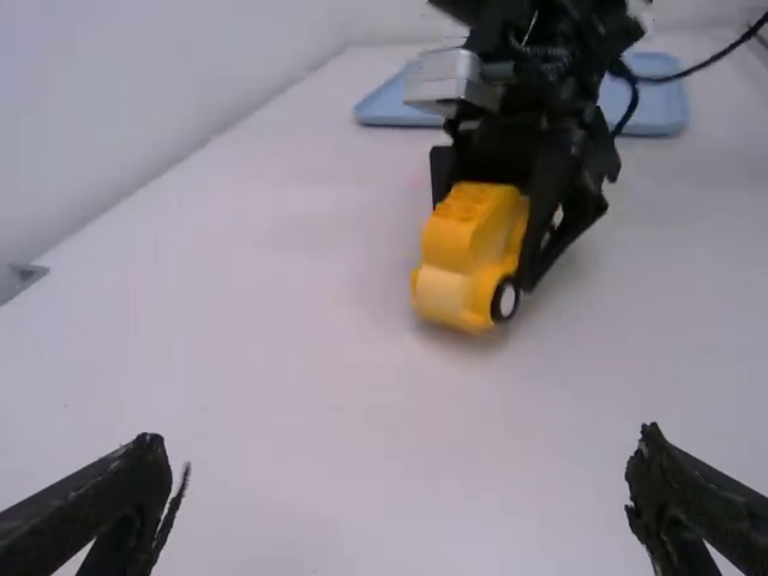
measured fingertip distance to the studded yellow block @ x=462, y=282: 16.8 cm
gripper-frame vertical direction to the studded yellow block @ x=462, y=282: down
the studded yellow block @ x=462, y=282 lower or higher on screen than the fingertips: higher
